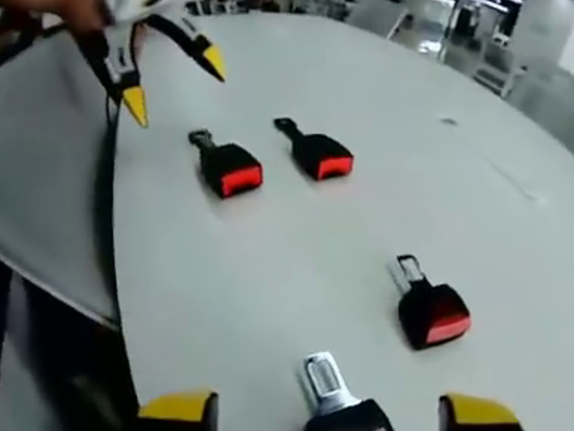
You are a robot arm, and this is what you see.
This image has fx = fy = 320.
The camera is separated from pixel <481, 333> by 23cm.
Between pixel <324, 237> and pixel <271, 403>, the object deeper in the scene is pixel <324, 237>.
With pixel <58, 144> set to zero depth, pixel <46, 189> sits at -5cm.
